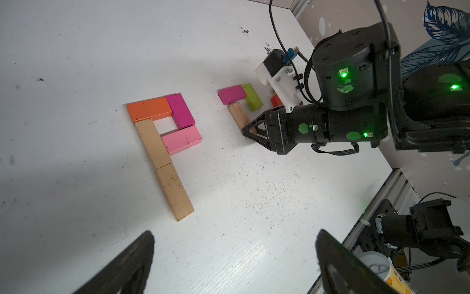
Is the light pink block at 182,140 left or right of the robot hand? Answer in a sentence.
Pretty sure it's left.
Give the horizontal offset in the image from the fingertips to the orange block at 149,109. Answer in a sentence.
It's 135 mm to the left.
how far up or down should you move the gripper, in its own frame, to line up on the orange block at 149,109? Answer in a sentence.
I'd say 15 mm up.
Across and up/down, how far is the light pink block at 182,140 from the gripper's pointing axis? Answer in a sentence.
It's 84 mm to the left and 28 mm down in the gripper's frame.
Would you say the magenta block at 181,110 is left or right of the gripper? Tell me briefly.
Going by the photo, left.
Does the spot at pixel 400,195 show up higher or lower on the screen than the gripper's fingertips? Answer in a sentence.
In the shot, the spot at pixel 400,195 appears higher than the gripper's fingertips.
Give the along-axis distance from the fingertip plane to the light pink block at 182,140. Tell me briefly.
Close to 180 mm.
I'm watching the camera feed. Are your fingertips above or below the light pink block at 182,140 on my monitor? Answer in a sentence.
The fingertips appear below the light pink block at 182,140 in the camera image.
